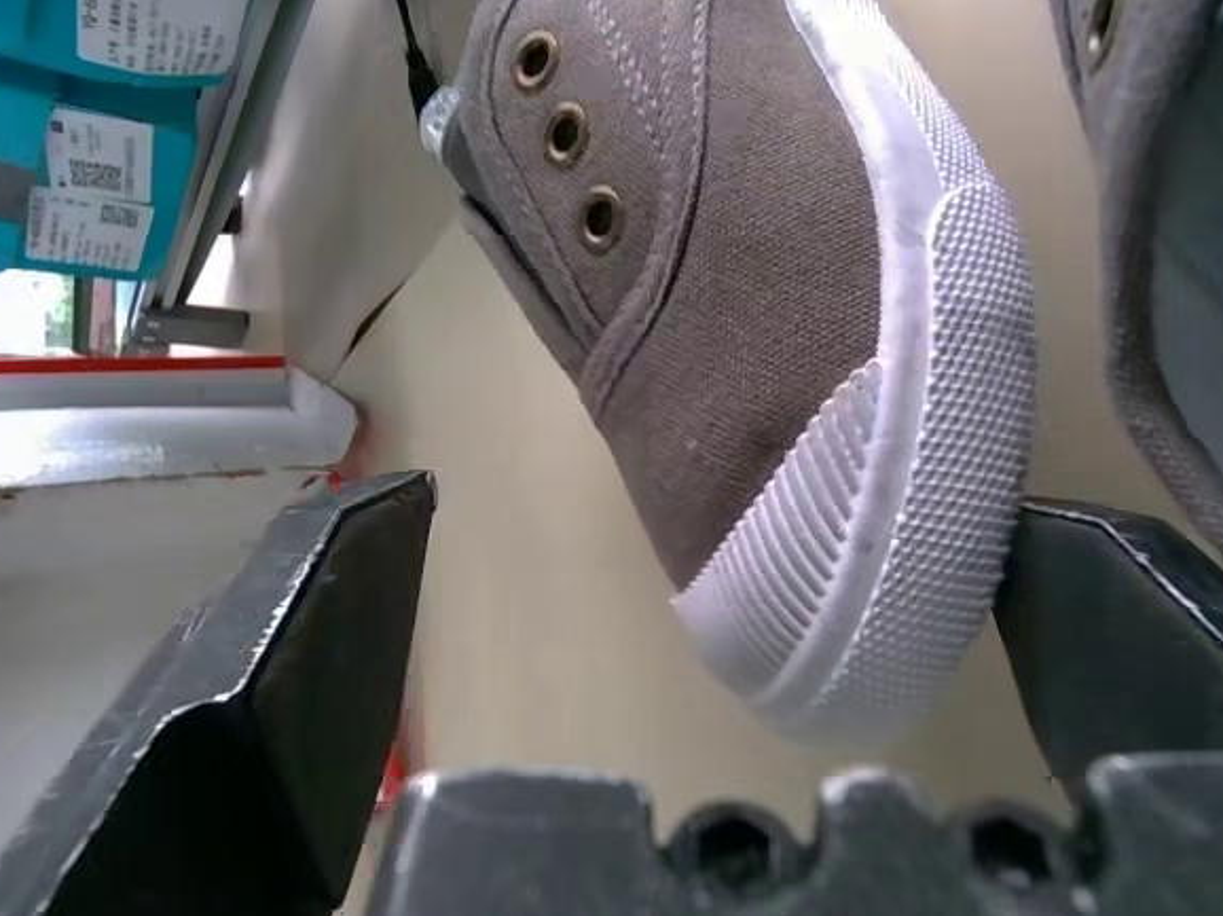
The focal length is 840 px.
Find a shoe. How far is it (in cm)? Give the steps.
Pixel: (733, 202)
Edges: (587, 407), (996, 184)
Size in the image = √((996 − 587)² + (407 − 184)²) = 466 px
Actual size ≈ 6.2 cm
Distance from the camera = focal length × actual size / size in the image = 840 × 6.2 / 466 = 11.2 cm
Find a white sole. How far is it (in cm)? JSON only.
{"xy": [841, 603], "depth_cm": 9.3}
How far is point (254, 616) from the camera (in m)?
0.06
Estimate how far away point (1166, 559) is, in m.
0.07
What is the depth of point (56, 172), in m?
0.36
